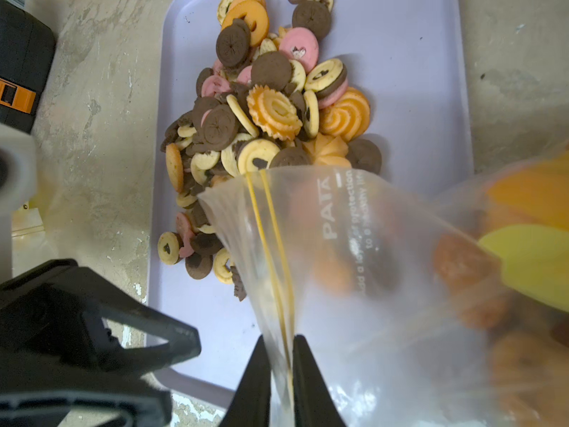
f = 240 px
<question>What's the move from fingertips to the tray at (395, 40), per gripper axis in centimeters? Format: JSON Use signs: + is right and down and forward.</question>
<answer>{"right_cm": 8.1, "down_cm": -11.4, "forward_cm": 14.2}</answer>
